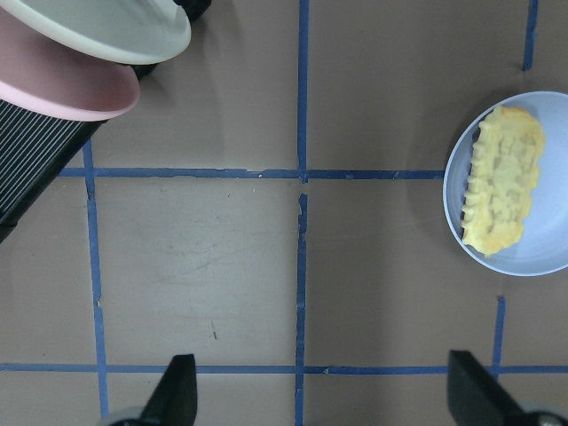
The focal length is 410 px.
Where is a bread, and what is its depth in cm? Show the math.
Pixel: (509, 145)
Endpoints: (489, 255), (515, 108)
Span in the image = sqrt((515 - 489)^2 + (255 - 108)^2) = 149 px
Actual span: about 15.5 cm
Depth = focal length * actual span / span in the image = 410 * 15.5 / 149 = 42.7 cm
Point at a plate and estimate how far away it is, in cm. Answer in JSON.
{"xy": [541, 250], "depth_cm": 47.2}
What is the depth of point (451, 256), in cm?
48.3
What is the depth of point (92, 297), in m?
0.488
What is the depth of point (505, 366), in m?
0.506
